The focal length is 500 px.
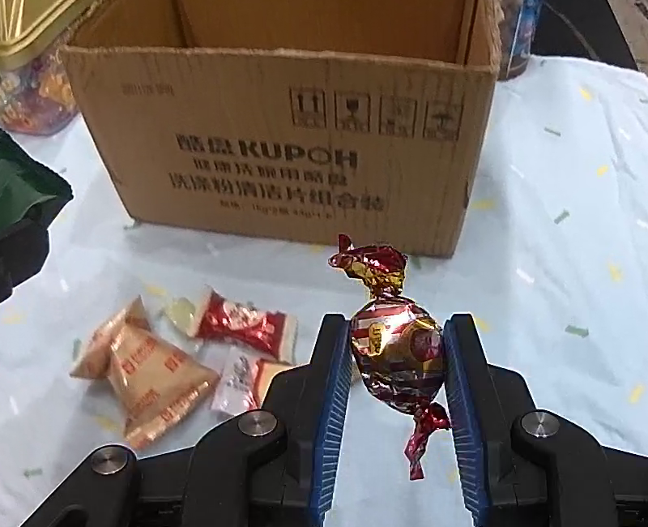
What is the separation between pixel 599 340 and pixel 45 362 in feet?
1.192

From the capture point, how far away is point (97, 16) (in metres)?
0.256

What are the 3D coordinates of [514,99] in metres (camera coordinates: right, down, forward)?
(0.169, -0.145, 0.405)

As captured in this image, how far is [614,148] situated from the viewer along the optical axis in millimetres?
365

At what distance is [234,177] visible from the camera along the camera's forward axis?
11.35 inches

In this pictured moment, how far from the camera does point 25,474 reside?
10.11 inches

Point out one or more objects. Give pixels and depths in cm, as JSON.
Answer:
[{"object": "box", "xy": [293, 124], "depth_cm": 24.2}]

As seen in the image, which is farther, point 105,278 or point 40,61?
point 40,61

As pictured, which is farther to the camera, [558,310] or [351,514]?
[558,310]

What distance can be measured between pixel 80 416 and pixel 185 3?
1.004ft

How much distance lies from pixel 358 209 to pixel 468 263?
86mm

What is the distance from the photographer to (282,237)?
332mm

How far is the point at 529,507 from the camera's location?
0.220ft

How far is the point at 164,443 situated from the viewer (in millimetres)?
270

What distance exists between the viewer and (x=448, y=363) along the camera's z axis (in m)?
0.109

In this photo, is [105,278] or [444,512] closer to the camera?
[444,512]

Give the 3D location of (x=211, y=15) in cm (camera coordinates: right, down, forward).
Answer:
(-9.4, -18.9, 35.1)

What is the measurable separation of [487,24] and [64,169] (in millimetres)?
361
